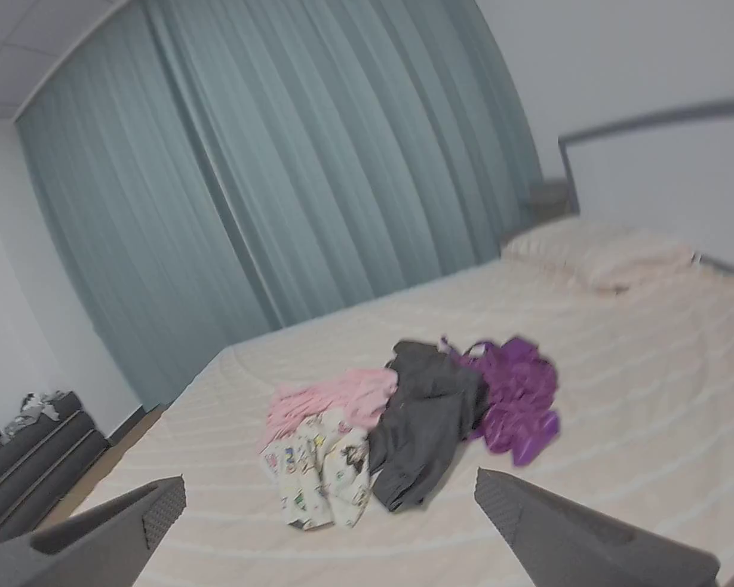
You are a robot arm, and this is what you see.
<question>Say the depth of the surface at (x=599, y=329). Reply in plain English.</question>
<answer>It's 0.623 m away.</answer>
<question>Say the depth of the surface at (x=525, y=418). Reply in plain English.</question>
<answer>It's 0.446 m away.</answer>
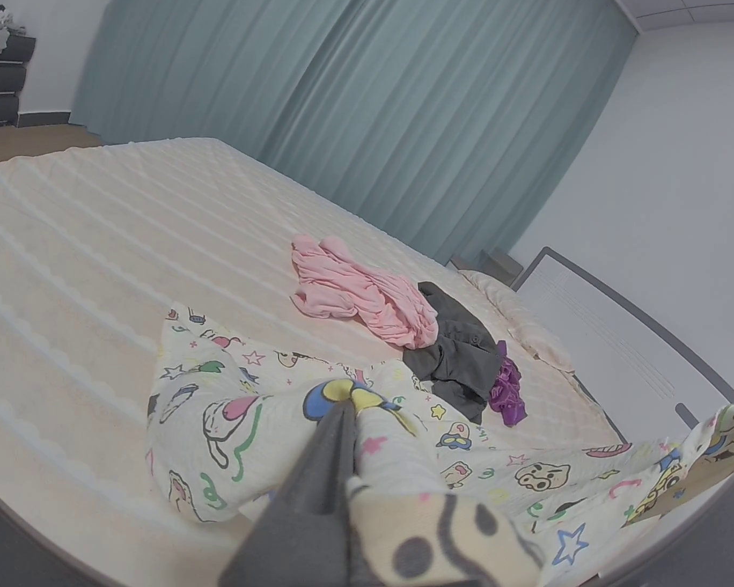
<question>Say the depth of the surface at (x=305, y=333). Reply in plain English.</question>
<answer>It's 0.438 m away.</answer>
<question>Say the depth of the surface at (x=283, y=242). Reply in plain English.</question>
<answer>It's 0.641 m away.</answer>
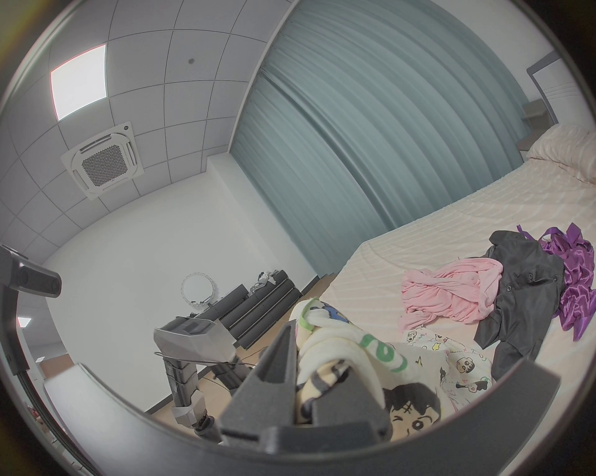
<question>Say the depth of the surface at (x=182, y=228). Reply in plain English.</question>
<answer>It's 2.231 m away.</answer>
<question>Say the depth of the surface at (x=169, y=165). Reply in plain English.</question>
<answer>It's 1.957 m away.</answer>
